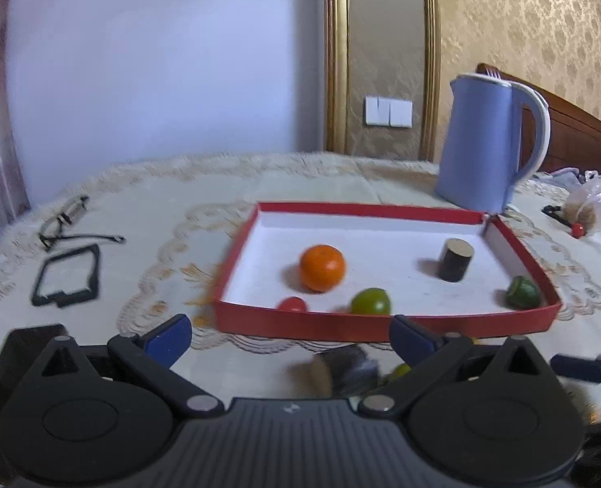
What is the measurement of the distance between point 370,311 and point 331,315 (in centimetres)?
3.3

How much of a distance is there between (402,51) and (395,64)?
6.1cm

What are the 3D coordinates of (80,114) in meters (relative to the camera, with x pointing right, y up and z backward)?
(-0.772, 0.461, -0.781)

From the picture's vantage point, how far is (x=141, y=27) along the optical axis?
69.4 centimetres

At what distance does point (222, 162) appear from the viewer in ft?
2.124

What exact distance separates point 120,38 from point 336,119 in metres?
0.790

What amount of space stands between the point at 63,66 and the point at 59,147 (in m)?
0.310

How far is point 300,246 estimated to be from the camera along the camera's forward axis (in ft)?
1.122

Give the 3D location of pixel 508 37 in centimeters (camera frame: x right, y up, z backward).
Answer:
(90.9, 88.9, -83.0)

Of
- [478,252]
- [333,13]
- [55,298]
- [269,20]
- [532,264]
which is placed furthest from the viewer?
[269,20]

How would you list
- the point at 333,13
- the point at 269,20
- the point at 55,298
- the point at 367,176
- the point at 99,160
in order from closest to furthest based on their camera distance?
the point at 55,298, the point at 367,176, the point at 333,13, the point at 269,20, the point at 99,160

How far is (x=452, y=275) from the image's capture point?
282mm

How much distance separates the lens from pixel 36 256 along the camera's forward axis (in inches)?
12.18

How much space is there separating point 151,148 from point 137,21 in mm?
468

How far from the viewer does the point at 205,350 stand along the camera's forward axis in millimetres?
212

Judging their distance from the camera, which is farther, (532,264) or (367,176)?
(367,176)

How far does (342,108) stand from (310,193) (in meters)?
0.518

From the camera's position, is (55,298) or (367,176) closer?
(55,298)

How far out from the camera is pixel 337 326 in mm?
212

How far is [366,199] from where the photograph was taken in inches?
18.59

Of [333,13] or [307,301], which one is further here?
[333,13]

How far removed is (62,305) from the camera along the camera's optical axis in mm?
235

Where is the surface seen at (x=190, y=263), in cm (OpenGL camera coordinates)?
(-11.8, -2.1, -30.9)
